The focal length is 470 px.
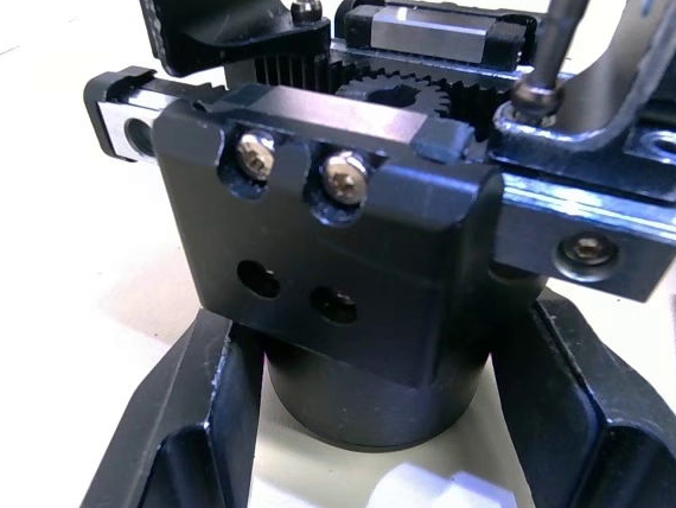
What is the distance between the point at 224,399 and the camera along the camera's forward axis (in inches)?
2.48

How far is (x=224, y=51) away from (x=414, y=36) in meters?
0.03

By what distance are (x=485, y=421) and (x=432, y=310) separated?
0.05 meters

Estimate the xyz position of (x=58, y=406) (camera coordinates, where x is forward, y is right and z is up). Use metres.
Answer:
(0.094, -0.057, -0.031)

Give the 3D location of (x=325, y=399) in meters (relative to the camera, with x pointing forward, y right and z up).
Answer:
(0.078, -0.002, -0.024)

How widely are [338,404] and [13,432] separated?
2.61 inches

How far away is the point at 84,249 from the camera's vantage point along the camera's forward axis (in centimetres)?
12.7

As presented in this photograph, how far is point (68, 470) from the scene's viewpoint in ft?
0.28

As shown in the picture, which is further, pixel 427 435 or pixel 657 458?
pixel 427 435

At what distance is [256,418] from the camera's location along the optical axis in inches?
3.10

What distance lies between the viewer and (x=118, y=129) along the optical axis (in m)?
0.07

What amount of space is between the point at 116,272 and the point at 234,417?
0.07 meters

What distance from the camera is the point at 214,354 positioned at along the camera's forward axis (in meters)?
0.07

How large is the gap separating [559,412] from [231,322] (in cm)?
5.0

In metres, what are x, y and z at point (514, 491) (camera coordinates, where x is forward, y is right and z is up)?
(0.083, 0.032, -0.043)

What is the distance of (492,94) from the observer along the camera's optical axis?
6.8 centimetres

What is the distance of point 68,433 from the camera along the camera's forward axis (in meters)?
0.09

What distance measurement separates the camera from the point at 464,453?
0.09 m

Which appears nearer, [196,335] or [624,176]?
[624,176]

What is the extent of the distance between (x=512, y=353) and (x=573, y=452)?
0.74 inches

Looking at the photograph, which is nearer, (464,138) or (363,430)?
(464,138)
